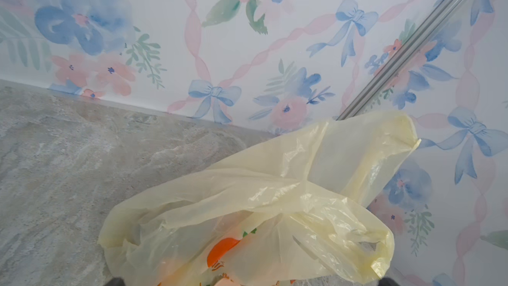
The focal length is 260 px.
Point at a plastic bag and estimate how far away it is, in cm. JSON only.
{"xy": [266, 219], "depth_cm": 30.4}
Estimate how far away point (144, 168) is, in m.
0.478
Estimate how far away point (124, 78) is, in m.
0.555
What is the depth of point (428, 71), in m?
0.773
